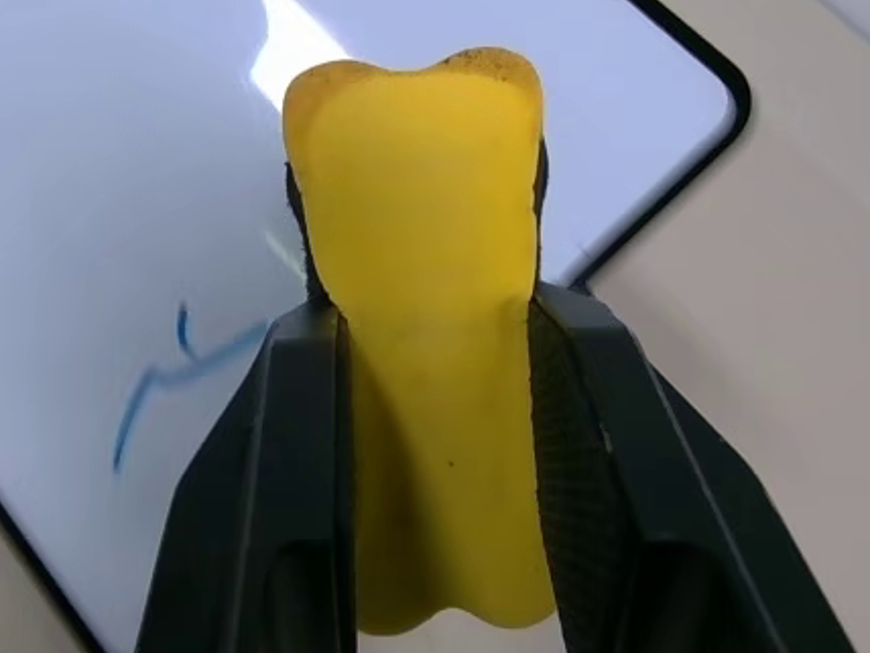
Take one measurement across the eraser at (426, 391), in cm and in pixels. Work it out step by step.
Real span ~ 6.3 cm
Edges: (410, 71), (437, 611)
Apparent span = sqrt((437 - 410)**2 + (611 - 71)**2) = 541 px
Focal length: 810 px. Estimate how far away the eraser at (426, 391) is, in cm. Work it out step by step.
Distance from the camera = focal length * real span / apparent span = 810 * 6.3 / 541 = 9.4 cm
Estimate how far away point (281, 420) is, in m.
0.071
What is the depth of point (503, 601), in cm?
9.0
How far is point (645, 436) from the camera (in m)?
0.068
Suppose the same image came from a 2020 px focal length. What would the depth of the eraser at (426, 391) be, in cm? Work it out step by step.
Distance from the camera = focal length * real span / apparent span = 2020 * 6.3 / 541 = 23.5 cm
